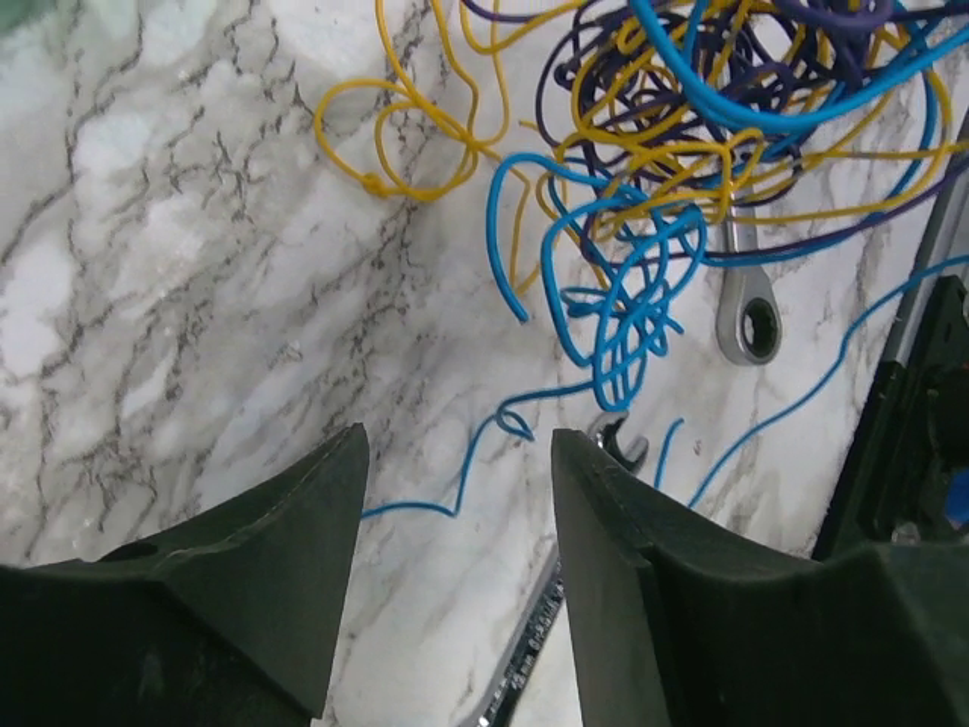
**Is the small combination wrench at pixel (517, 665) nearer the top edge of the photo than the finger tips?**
No.

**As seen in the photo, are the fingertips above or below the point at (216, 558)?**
Above.

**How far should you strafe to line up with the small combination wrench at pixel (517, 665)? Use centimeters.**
1.7 cm to the right.

